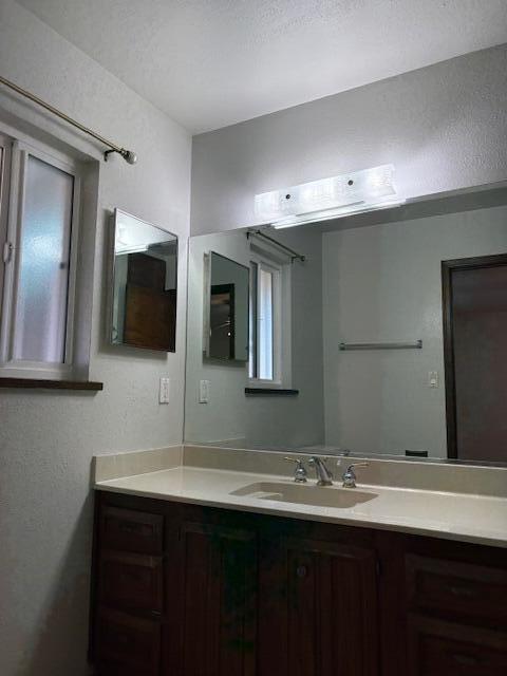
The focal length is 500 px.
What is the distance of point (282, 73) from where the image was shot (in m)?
2.04

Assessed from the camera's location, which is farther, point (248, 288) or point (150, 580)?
point (248, 288)

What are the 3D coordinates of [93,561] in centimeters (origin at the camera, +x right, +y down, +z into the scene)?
(-61, 85, 190)

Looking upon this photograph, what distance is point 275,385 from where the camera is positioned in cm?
222

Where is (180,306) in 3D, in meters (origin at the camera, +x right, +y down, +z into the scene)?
(-0.35, -0.15, 2.40)

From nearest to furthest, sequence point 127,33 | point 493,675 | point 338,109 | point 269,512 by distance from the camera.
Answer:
point 493,675 < point 269,512 < point 127,33 < point 338,109

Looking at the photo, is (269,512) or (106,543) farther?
(106,543)

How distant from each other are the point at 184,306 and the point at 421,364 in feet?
3.73

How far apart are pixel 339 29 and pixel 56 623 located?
2.34m

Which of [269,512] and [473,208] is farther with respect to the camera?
[473,208]

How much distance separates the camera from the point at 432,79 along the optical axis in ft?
6.45

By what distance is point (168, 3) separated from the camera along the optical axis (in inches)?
66.2

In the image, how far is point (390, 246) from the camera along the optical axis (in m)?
2.00

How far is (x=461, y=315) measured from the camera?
6.05ft

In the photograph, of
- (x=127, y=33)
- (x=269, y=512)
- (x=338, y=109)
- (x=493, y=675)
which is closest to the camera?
(x=493, y=675)

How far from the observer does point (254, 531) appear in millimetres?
1581

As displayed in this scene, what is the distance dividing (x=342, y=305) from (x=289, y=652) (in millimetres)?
1252

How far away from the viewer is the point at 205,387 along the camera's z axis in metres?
2.39

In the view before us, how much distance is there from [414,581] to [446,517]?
0.24 meters

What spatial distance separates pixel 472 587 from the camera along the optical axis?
1247 millimetres

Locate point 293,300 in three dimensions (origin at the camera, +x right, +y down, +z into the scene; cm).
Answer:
(18, -17, 221)

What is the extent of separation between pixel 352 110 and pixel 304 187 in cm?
38

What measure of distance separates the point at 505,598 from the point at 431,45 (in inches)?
72.5
